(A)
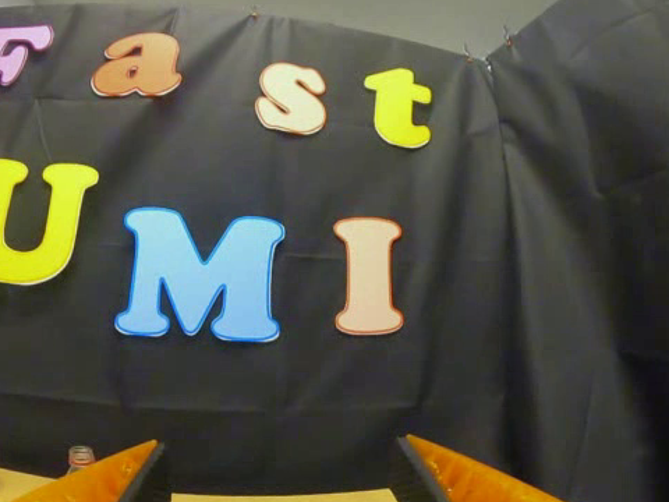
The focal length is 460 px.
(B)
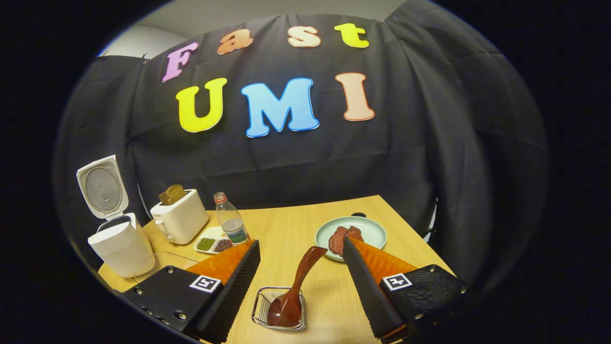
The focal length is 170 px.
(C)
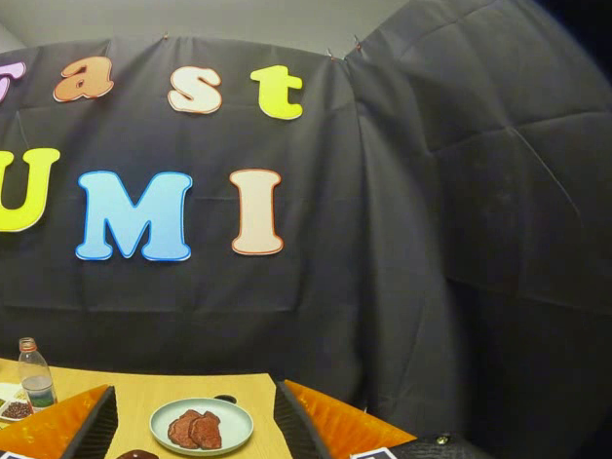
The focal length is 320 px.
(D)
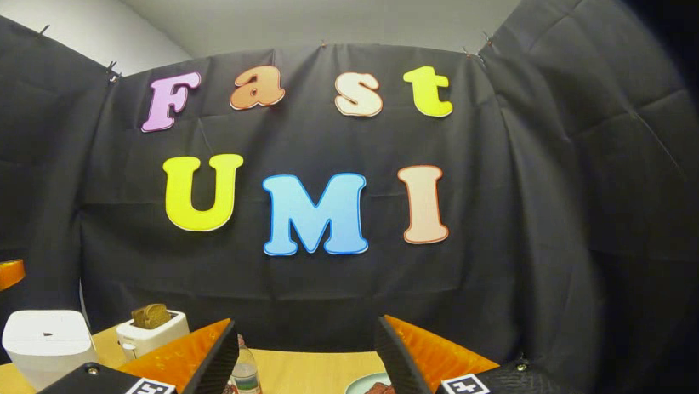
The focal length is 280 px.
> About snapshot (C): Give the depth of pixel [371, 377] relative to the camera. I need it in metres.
~0.781 metres.
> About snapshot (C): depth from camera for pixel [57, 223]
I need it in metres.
~0.704 metres.
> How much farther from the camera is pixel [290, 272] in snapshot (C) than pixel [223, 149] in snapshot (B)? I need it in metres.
0.201 metres.
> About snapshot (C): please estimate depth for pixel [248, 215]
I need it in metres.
~0.931 metres.
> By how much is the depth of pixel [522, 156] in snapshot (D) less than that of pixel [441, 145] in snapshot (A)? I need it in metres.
0.318 metres.
